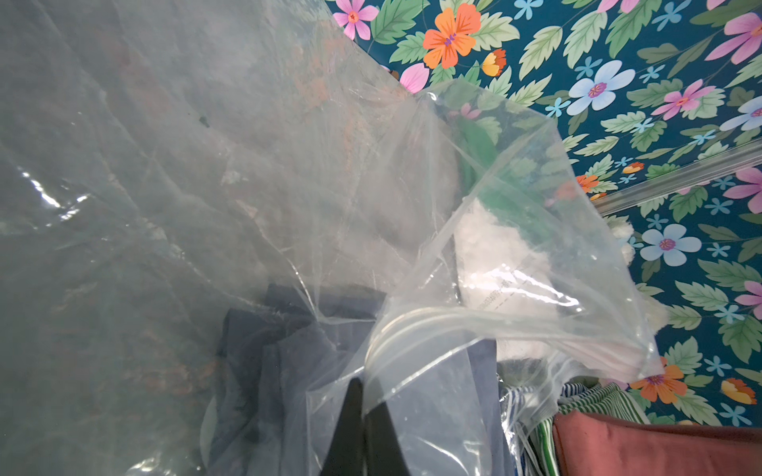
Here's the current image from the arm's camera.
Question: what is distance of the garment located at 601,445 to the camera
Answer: Approx. 247 mm

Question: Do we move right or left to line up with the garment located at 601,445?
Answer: Right

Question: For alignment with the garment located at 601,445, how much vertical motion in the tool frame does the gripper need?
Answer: Down by 184 mm

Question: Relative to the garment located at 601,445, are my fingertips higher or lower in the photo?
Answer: Higher

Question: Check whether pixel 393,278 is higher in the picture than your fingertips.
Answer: Yes

